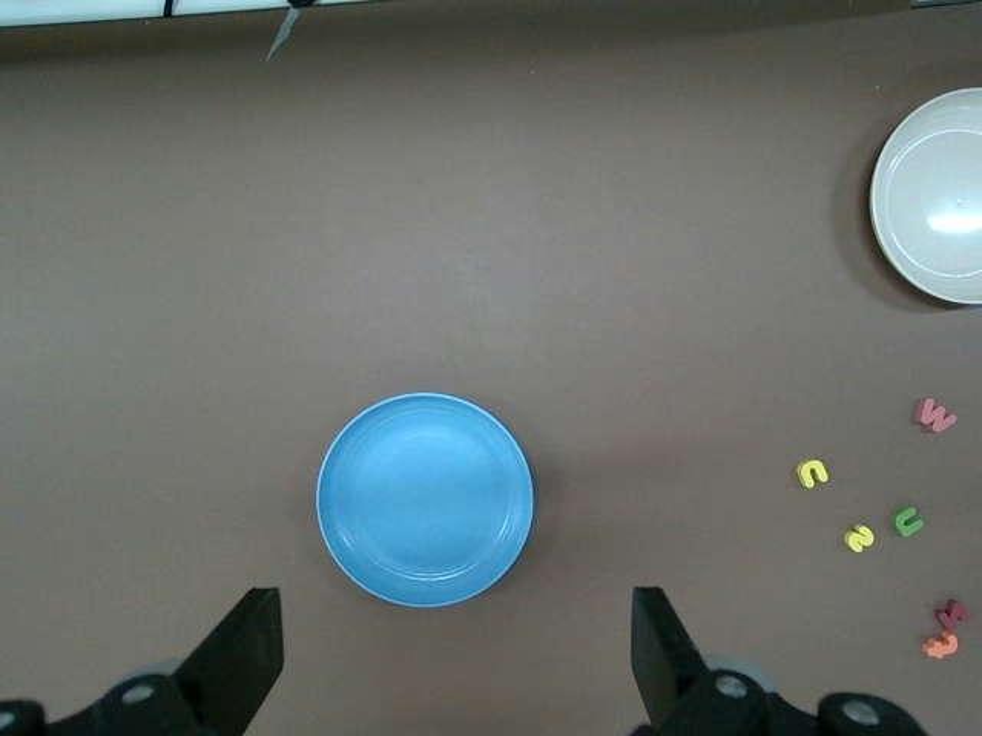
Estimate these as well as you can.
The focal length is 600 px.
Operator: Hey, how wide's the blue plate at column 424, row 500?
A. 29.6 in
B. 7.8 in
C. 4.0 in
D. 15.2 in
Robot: B
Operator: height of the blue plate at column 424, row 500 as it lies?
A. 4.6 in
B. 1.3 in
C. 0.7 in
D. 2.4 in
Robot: C
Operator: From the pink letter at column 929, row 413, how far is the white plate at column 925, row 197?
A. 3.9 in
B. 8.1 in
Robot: B
